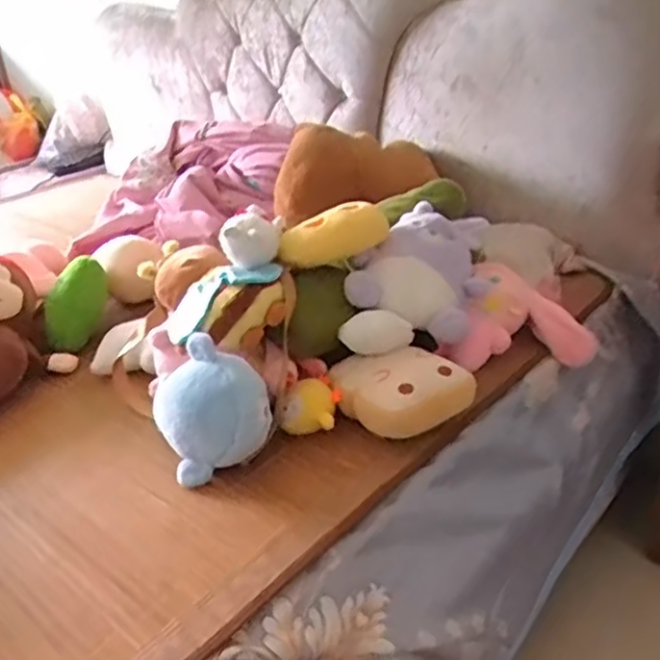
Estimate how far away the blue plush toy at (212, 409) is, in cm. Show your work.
Opposite edges: (201, 332), (201, 486)
Physical size ≈ 19.2 cm
Apparent size = 486 - 332 = 154 px
Focal length ≈ 680 px
Depth = focal length × physical size / apparent size = 680 × 19.2 / 154 = 84.8 cm
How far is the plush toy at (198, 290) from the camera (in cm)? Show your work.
Opposite edges: (170, 341), (281, 265)
Physical size ≈ 18.9 cm
Apparent size = √((281 - 170)² + (341 - 265)²) = 135 px
Depth = focal length × physical size / apparent size = 680 × 18.9 / 135 = 95.2 cm
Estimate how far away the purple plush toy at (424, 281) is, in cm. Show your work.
Opposite edges: (344, 279), (469, 327)
Physical size ≈ 20.0 cm
Apparent size = √((469 - 344)² + (327 - 279)²) = 134 px
Depth = focal length × physical size / apparent size = 680 × 20.0 / 134 = 101.5 cm
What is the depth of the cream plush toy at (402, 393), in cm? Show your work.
Opposite edges: (338, 404), (476, 383)
Physical size ≈ 18.3 cm
Apparent size = √((476 - 338)² + (404 - 383)²) = 140 px
Depth = focal length × physical size / apparent size = 680 × 18.3 / 140 = 88.9 cm
